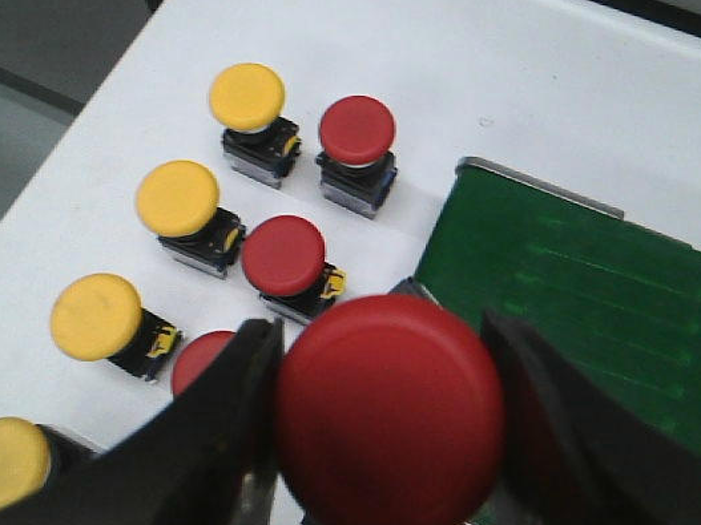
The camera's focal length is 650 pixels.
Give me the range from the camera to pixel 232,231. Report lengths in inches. 13.3 in
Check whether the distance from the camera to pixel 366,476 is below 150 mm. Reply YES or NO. YES
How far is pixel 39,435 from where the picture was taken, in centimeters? 27.9 cm
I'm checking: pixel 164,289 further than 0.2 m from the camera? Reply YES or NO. YES
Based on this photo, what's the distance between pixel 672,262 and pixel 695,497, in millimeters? 254 mm
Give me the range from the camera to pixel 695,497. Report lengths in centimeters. 6.5 cm
